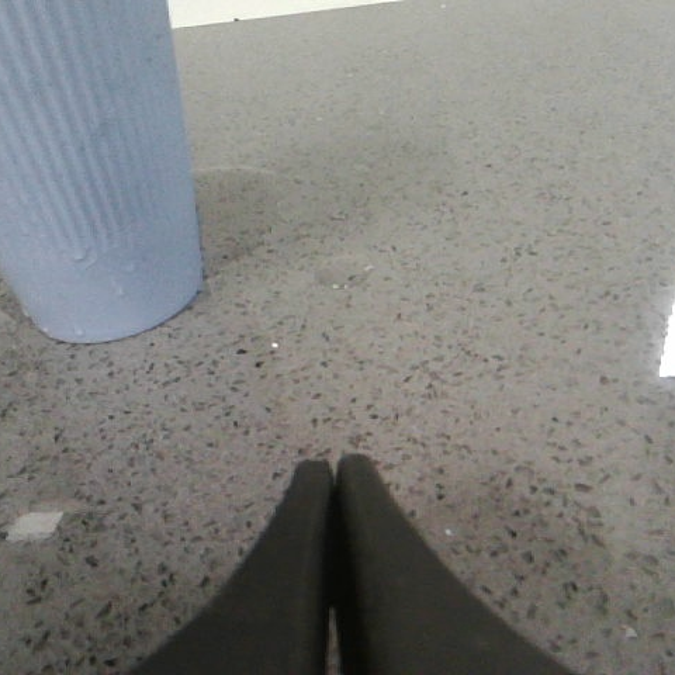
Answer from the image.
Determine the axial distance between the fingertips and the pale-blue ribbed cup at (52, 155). 2.8 inches
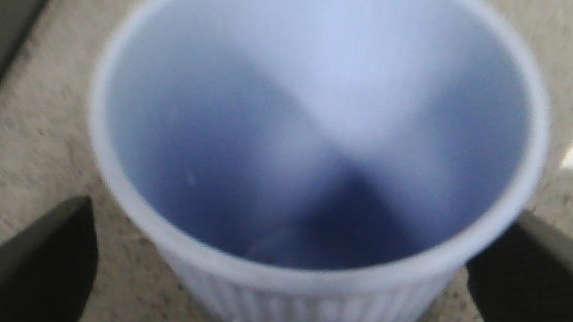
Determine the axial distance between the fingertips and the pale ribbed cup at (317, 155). 1.6 inches
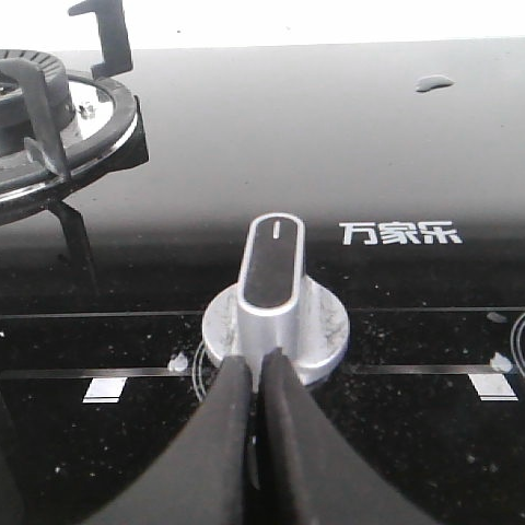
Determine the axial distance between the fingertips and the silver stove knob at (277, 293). 0.8 inches
